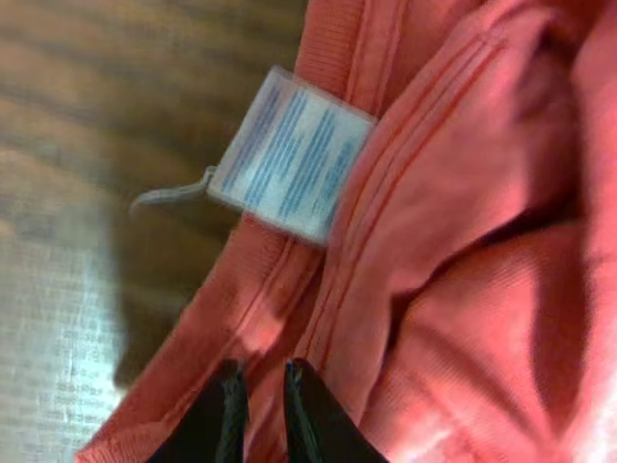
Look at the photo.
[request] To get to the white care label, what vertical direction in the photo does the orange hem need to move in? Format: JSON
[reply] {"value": "up"}
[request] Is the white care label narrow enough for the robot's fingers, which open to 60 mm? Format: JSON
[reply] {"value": true}
